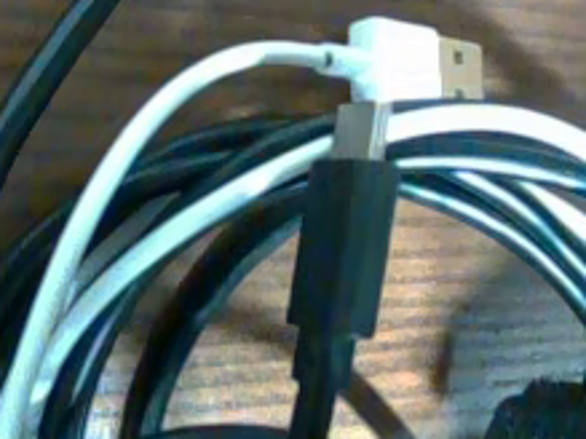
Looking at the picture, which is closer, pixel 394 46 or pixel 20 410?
pixel 20 410

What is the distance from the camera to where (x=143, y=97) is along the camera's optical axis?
118mm

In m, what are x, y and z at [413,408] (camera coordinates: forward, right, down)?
(0.153, 0.020, 0.033)

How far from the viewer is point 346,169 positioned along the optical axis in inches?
3.72

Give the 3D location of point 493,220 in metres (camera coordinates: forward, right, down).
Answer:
(0.124, 0.028, 0.000)

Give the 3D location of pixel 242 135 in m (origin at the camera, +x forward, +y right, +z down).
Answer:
(0.117, -0.007, -0.011)

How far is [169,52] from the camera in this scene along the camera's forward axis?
11.9 cm

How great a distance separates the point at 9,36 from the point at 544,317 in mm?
108

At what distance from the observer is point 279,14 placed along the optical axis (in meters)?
0.127

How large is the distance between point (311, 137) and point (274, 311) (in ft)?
0.111

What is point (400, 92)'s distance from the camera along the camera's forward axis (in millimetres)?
131

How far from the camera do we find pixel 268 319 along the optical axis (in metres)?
0.135

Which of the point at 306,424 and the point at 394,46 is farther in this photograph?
the point at 394,46

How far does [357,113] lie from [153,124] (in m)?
0.024

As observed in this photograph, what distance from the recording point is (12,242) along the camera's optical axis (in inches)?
4.38

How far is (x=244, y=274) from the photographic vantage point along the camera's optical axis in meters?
0.122

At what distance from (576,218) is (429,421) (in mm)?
50

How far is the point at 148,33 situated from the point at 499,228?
0.056m

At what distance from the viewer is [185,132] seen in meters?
0.122

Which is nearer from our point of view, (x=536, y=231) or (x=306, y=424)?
(x=306, y=424)
